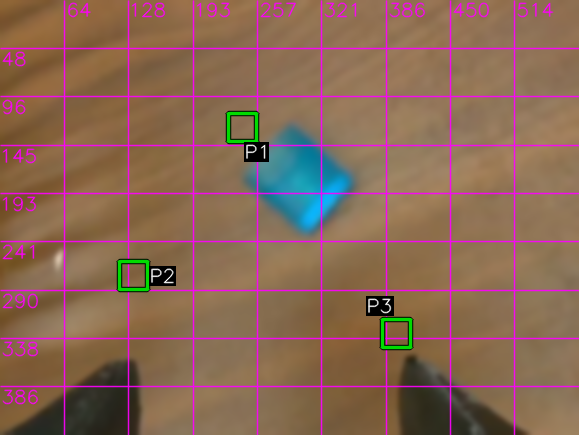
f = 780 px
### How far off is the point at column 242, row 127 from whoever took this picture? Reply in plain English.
I'd estimate 28.5 centimetres.

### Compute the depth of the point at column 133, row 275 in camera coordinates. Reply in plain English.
About 28.8 centimetres.

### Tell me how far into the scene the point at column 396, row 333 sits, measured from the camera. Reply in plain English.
That's 27.4 centimetres.

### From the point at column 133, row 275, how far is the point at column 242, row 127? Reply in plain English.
My estimate is 6.8 centimetres.

